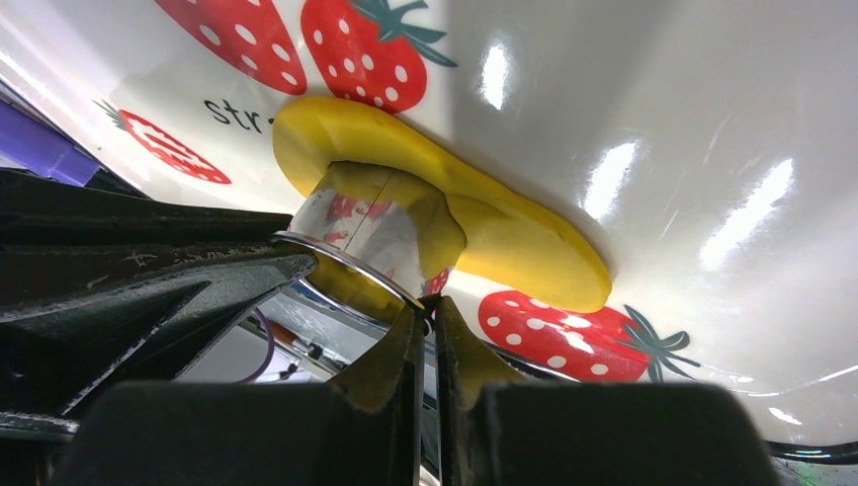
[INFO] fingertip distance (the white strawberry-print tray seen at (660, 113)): 93 millimeters.
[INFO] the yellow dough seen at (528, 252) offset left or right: Right: 30 millimeters.
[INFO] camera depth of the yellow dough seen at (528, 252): 132 millimeters.
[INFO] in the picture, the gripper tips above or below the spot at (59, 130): Below.
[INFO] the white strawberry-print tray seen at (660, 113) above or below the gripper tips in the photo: Above.
